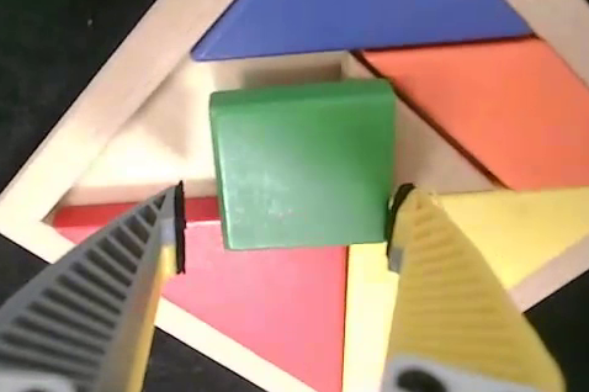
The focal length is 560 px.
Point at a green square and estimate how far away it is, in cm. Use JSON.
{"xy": [303, 153], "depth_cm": 11.5}
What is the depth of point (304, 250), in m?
0.137
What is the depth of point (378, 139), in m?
0.114
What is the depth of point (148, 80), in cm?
11.6
